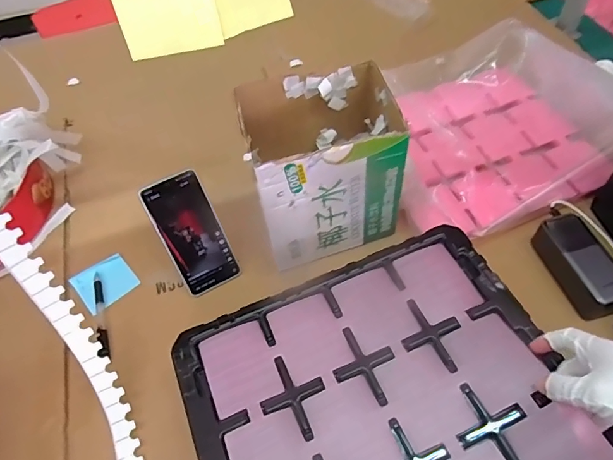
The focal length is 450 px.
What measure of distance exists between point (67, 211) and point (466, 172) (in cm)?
63.7

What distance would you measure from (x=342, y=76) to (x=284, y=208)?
0.197m

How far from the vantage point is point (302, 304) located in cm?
52.5

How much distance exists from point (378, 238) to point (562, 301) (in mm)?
254

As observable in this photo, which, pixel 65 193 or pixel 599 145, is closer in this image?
pixel 599 145

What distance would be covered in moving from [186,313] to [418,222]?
347 millimetres

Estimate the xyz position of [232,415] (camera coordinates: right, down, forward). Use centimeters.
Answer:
(-7.6, 19.0, 45.8)

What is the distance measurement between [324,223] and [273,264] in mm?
110

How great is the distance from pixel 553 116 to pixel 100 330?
77.0 centimetres

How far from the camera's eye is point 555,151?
2.320 feet

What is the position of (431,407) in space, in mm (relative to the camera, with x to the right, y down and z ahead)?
(127, 179, 452)

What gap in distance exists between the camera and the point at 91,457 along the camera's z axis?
0.524m

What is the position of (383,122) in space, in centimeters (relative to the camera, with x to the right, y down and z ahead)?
(9.8, -13.7, 57.0)

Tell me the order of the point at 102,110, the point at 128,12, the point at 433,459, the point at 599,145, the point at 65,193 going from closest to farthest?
the point at 128,12 < the point at 433,459 < the point at 599,145 < the point at 65,193 < the point at 102,110

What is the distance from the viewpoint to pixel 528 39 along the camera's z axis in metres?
0.744

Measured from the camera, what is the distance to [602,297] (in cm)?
53.5

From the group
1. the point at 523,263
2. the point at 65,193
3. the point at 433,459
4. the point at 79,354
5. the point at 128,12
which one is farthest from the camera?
the point at 65,193

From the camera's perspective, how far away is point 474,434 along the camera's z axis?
0.432m

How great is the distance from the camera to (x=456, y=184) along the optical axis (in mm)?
673

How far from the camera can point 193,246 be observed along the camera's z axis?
0.605 m

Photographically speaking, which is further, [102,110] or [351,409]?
[102,110]

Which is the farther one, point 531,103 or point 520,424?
point 531,103

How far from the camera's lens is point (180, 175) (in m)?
0.575
